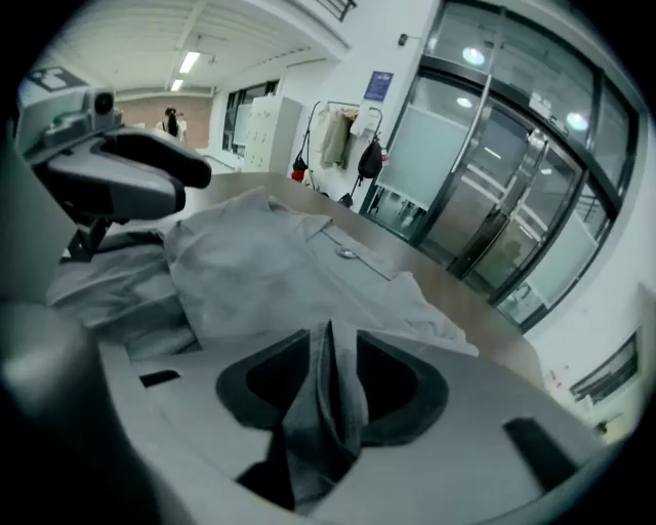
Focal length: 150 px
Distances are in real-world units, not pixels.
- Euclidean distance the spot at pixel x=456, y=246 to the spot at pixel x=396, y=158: 1472 millimeters
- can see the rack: 1
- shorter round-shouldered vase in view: 0
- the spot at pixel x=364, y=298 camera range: 197 millimeters
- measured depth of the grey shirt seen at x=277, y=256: 210 millimeters
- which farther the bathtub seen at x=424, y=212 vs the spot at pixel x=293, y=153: no bathtub in this image
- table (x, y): x=457, y=290
